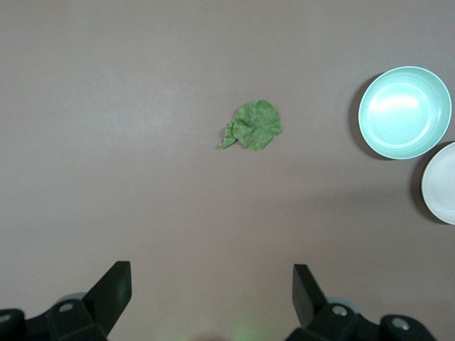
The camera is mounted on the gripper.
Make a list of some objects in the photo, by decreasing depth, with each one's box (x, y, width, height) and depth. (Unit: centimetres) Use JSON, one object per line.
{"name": "green leaf", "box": [220, 120, 17, 29], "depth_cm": 63.5}
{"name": "white plate", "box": [422, 143, 33, 81], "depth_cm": 62.5}
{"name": "green leaf", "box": [231, 100, 51, 51], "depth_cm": 62.2}
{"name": "mint green plate", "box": [358, 66, 93, 93], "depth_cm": 61.0}

